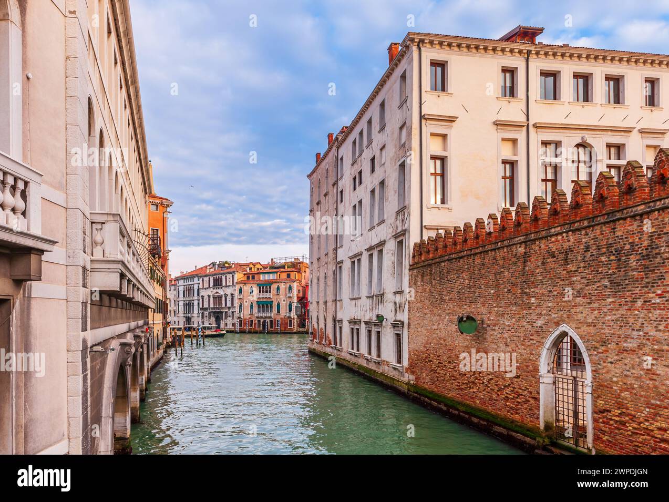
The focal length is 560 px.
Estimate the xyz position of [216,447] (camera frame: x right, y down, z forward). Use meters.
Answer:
(-2.50, 4.16, 11.77)

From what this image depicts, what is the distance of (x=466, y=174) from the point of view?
17483 millimetres

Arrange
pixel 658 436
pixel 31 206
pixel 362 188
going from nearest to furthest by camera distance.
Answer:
pixel 31 206, pixel 658 436, pixel 362 188

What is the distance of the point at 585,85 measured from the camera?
733 inches

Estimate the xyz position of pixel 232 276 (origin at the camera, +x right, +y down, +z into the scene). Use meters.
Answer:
(-13.59, 3.35, 73.71)

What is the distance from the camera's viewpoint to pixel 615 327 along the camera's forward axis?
27.2 feet

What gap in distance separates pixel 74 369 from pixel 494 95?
1597 cm

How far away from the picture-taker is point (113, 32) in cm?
929

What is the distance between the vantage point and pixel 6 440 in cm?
407

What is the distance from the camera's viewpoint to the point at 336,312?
28.3 m

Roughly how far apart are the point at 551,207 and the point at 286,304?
2330 inches

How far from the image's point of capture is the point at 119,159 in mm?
10159

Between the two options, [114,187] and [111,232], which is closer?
[111,232]

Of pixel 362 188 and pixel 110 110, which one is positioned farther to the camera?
pixel 362 188

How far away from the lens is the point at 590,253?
29.1ft

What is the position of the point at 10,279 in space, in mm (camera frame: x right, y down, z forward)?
(-2341, 205, 4016)

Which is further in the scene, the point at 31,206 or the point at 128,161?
the point at 128,161

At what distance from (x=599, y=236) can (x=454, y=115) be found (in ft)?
31.6

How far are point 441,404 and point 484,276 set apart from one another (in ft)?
12.9

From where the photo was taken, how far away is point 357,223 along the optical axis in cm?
2464

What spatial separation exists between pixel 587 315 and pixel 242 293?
6527 cm

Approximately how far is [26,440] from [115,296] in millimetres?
3271

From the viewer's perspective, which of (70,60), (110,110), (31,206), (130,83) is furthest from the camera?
(130,83)
